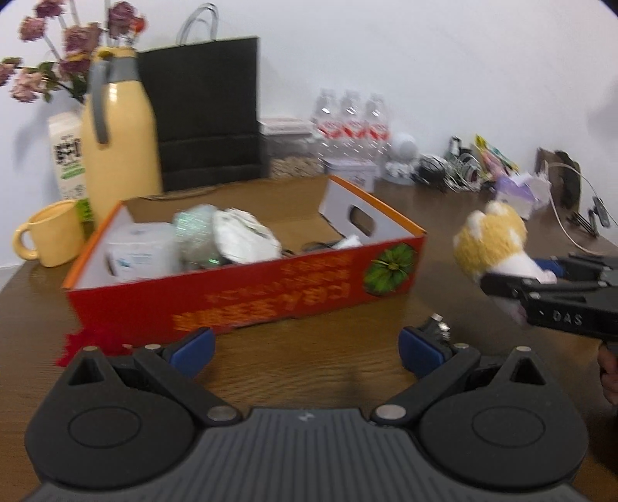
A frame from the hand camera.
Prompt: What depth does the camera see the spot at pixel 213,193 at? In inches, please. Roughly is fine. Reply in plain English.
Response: From the lens, the spot at pixel 213,193 is about 15 inches away.

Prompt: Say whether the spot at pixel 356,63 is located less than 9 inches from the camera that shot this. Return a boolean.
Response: false

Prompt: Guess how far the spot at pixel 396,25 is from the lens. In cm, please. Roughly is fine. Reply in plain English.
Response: The range from the camera to the spot at pixel 396,25 is 53 centimeters.

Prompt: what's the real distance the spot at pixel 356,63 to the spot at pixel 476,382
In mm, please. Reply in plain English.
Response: The direct distance between the spot at pixel 356,63 and the spot at pixel 476,382 works out to 720 millimeters.

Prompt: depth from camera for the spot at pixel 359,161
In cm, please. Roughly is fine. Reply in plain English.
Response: Seen from the camera, the spot at pixel 359,161 lies at a depth of 60 centimeters.

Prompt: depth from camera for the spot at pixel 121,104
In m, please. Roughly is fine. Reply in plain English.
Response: Along the camera's viewing axis, the spot at pixel 121,104 is 0.32 meters out.

